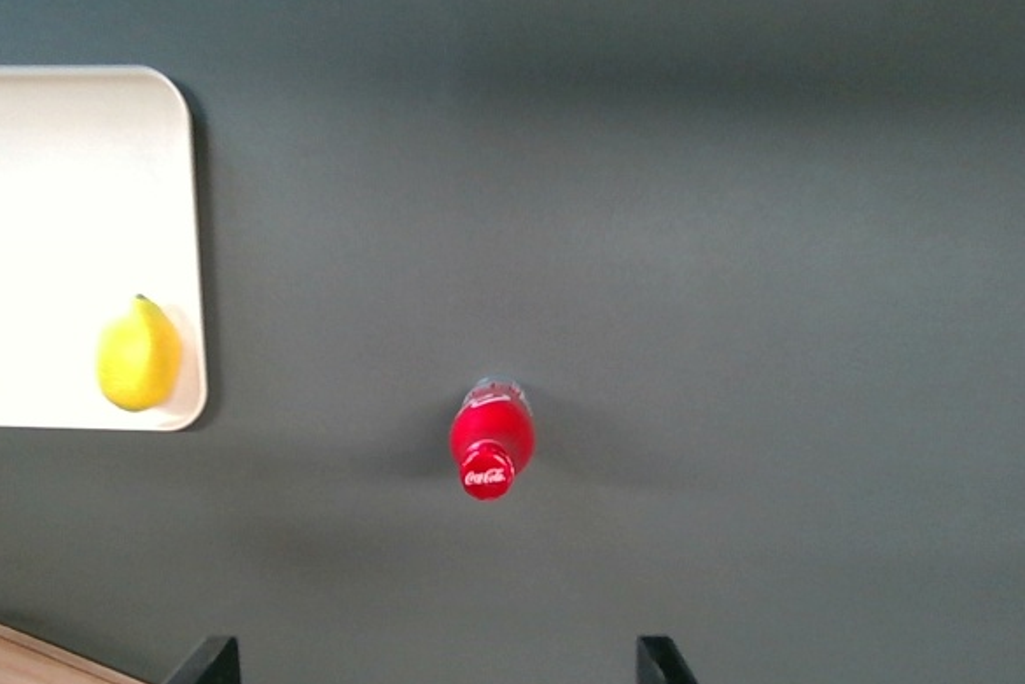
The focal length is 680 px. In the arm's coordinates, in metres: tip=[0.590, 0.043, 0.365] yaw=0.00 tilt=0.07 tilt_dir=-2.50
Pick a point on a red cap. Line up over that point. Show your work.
Red cap: at (487, 467)
Where the gripper would land: (475, 461)
Gap right in the image ≈ 0.006 m
Gap up in the image ≈ -0.003 m
Image right, in the arm's axes = (cos(yaw), sin(yaw)) = (cos(0.00), sin(0.00)) = (1.000, 0.000)
Image up, in the arm's axes = (-sin(yaw), cos(yaw)) = (0.000, 1.000)
Move = gap right × image right + gap up × image up = 0.006 × (1.000, 0.000) + (-0.003) × (0.000, 1.000) = (0.006, -0.003) m
Goal = tip + move = (0.590, 0.043) + (0.006, -0.003) = (0.596, 0.040) m
Length of the move = √(0.006² + (-0.003)²) = 0.007 m
Lined up before moving (within 0.02 m)? 0.007 < 0.02, so yes
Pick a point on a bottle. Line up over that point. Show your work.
Bottle: at (490, 432)
Where the gripper would land: (475, 461)
Gap right in the image ≈ 0.007 m
Gap up in the image ≈ 0.008 m
Image right, in the arm's axes = (cos(yaw), sin(yaw)) = (cos(0.00), sin(0.00)) = (1.000, 0.000)
Image up, in the arm's axes = (-sin(yaw), cos(yaw)) = (0.000, 1.000)
Move = gap right × image right + gap up × image up = 0.007 × (1.000, 0.000) + 0.008 × (0.000, 1.000) = (0.007, 0.008) m
Goal = tip + move = (0.590, 0.043) + (0.007, 0.008) = (0.597, 0.051) m
Length of the move = √(0.007² + 0.008²) = 0.011 m
Lined up before moving (within 0.02 m)? 0.011 < 0.02, so yes
